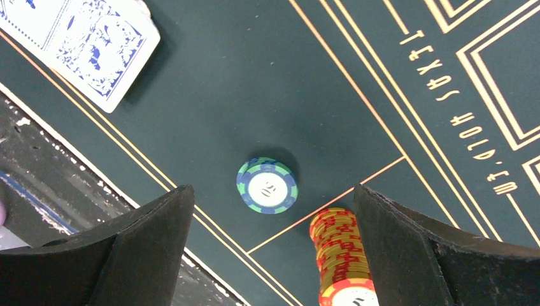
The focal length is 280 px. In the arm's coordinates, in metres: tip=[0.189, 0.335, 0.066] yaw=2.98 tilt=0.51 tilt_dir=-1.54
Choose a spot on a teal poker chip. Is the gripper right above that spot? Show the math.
Teal poker chip: at (267, 186)
Spot straight below the gripper: (278, 177)
Error right in the picture ≈ -0.007 m
Error up in the picture ≈ -0.007 m
Picture right, in the arm's axes = (cos(yaw), sin(yaw)) = (cos(2.98), sin(2.98)) = (-0.987, 0.161)
Picture up, in the arm's axes = (-sin(yaw), cos(yaw)) = (-0.161, -0.987)
Move = error right × picture right + error up × picture up = -0.007 × (-0.987, 0.161) + (-0.007) × (-0.161, -0.987) = (0.008, 0.006) m
Target = tip + move = (0.189, 0.335) + (0.008, 0.006) = (0.197, 0.341) m
Distance to move = √(0.008² + 0.006²) = 0.010 m
Lined up (within 0.02 m)? 0.010 < 0.02, so yes
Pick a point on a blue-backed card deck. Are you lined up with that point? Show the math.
Blue-backed card deck: at (92, 37)
Spot straight below the gripper: (278, 177)
Error right in the picture ≈ -0.107 m
Error up in the picture ≈ 0.087 m
Picture right, in the arm's axes = (cos(yaw), sin(yaw)) = (cos(2.98), sin(2.98)) = (-0.987, 0.161)
Picture up, in the arm's axes = (-sin(yaw), cos(yaw)) = (-0.161, -0.987)
Move = error right × picture right + error up × picture up = -0.107 × (-0.987, 0.161) + 0.087 × (-0.161, -0.987) = (0.092, -0.103) m
Target = tip + move = (0.189, 0.335) + (0.092, -0.103) = (0.281, 0.232) m
Distance to move = √(0.092² + (-0.103)²) = 0.138 m
Lined up (within 0.02 m)? 0.138 ≥ 0.02, so no
